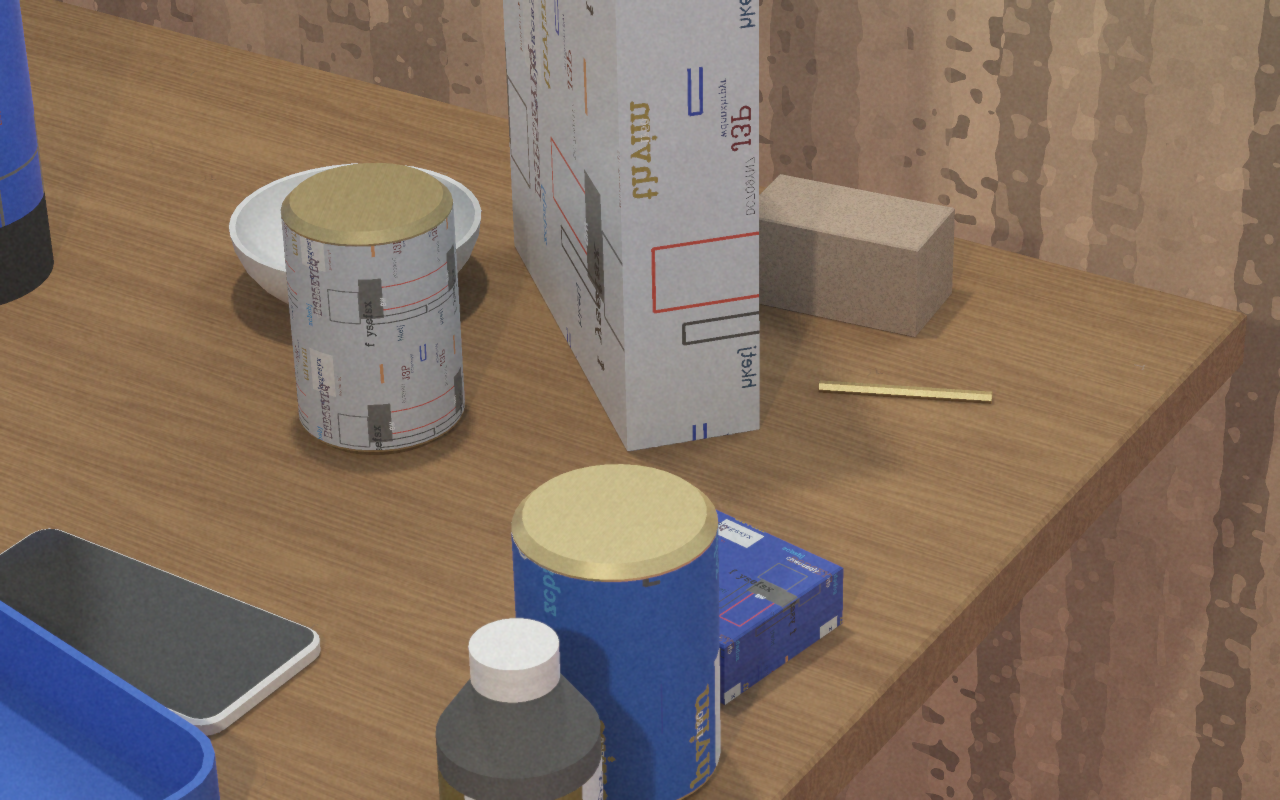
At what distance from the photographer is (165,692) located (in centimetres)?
117.3

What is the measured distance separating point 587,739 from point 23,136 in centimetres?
55.7

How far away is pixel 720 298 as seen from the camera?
4.296 feet

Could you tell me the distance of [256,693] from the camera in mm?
1175

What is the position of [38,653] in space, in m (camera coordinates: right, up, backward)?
(-0.229, -0.096, -1.161)

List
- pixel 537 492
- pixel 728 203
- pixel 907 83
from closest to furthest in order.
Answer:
pixel 537 492, pixel 728 203, pixel 907 83

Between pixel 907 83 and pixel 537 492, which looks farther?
pixel 907 83

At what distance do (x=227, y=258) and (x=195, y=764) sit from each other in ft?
1.465

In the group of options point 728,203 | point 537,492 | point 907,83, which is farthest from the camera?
point 907,83

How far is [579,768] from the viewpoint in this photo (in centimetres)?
101.7

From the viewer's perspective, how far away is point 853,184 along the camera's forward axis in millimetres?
1723

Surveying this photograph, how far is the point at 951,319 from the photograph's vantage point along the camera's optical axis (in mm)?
1432

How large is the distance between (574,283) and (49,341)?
0.253 meters

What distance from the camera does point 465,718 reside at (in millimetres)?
1016

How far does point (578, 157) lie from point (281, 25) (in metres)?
0.625

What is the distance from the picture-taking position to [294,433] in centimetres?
135.5

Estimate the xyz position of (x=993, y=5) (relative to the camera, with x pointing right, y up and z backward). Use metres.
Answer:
(0.188, 0.209, -1.619)

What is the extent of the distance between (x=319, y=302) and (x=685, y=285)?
0.513ft

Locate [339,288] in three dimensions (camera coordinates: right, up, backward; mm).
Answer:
(-127, 47, -1292)

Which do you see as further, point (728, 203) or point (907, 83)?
point (907, 83)

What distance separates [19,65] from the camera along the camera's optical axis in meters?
1.430

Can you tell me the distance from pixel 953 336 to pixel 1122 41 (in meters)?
0.252

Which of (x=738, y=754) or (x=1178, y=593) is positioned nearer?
(x=738, y=754)
